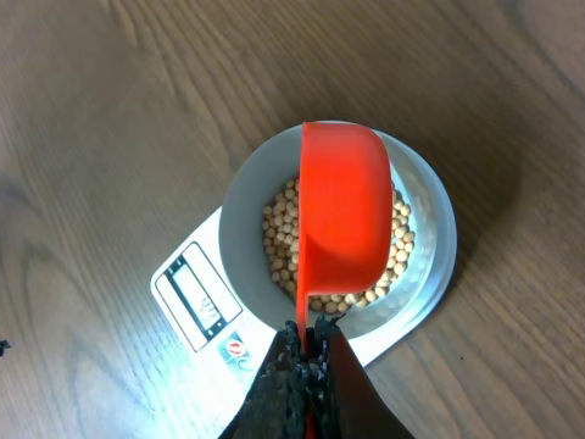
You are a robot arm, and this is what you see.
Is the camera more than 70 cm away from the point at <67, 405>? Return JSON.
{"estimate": false}
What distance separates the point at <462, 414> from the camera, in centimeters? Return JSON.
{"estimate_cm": 25.1}
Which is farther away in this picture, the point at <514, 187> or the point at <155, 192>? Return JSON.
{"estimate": "point at <155, 192>"}
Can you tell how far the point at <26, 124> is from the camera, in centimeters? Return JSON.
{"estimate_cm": 42.0}
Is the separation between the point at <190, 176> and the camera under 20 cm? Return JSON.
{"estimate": false}
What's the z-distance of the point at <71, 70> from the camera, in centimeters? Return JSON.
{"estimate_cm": 40.8}
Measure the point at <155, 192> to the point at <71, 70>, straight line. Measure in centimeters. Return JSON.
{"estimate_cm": 17.7}
